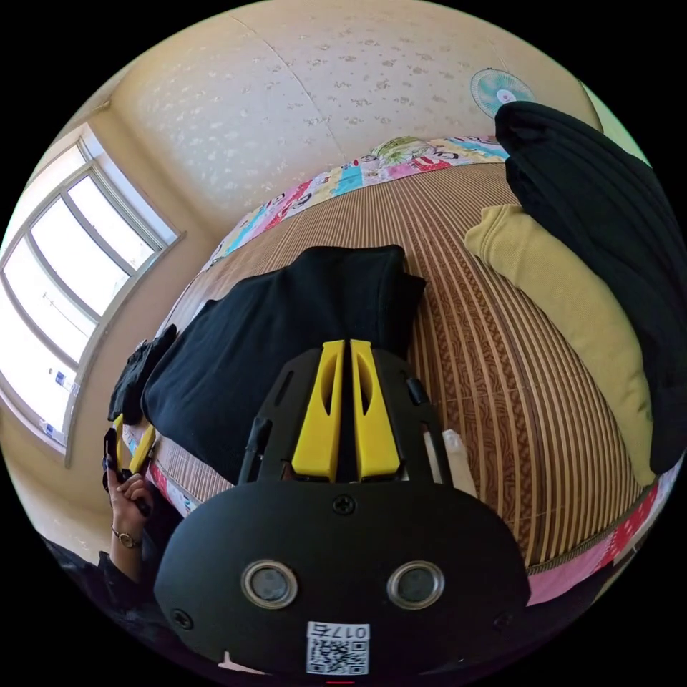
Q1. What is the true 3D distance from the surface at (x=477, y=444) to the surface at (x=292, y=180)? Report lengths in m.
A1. 1.760 m

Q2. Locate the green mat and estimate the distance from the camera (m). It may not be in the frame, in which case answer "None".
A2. None

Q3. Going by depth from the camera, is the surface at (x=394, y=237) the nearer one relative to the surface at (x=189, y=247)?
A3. yes

